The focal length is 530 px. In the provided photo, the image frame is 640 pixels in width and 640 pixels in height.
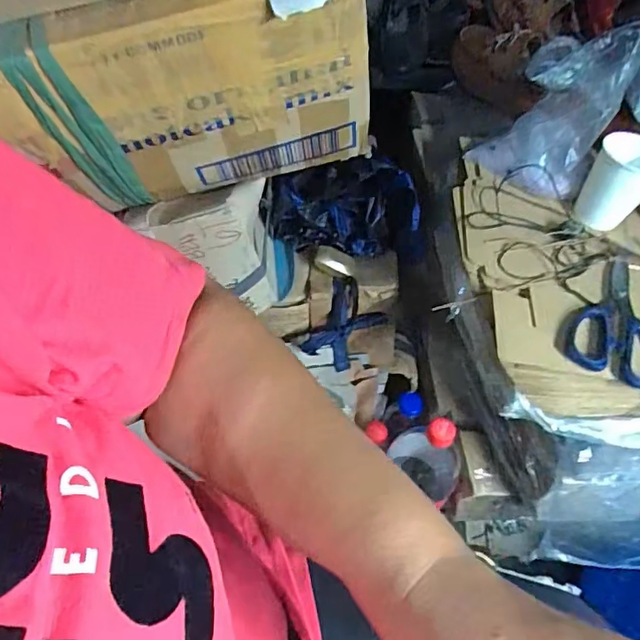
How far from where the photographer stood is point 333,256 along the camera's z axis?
2.110ft

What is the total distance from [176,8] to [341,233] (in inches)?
13.07

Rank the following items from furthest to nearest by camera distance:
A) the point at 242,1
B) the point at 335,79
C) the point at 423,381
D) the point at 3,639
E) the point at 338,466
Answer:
1. the point at 423,381
2. the point at 335,79
3. the point at 242,1
4. the point at 338,466
5. the point at 3,639

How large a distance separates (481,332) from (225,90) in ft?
1.061

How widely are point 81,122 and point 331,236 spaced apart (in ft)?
1.037

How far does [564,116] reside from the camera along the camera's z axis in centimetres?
57.8

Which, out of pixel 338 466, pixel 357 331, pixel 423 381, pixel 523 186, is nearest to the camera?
pixel 338 466

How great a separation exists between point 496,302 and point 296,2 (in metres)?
0.321

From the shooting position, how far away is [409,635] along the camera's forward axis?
0.636 feet

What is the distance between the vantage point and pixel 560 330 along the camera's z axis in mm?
495

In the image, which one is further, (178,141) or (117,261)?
(178,141)

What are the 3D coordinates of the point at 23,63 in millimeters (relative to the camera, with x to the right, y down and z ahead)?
(-213, -185, 373)

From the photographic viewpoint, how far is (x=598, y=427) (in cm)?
48.7

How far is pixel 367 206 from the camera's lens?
613 mm

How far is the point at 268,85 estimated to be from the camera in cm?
43.4

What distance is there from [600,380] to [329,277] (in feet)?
1.013

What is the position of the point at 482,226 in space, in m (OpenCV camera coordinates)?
(0.176, -0.102, 0.572)

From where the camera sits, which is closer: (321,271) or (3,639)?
(3,639)

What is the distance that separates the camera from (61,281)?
20.4 centimetres

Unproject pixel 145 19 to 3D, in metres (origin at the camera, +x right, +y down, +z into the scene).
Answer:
(-0.125, -0.214, 0.369)

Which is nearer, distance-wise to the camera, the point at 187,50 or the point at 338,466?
the point at 338,466

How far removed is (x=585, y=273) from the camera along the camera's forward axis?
548 mm

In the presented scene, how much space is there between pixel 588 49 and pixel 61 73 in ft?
1.602
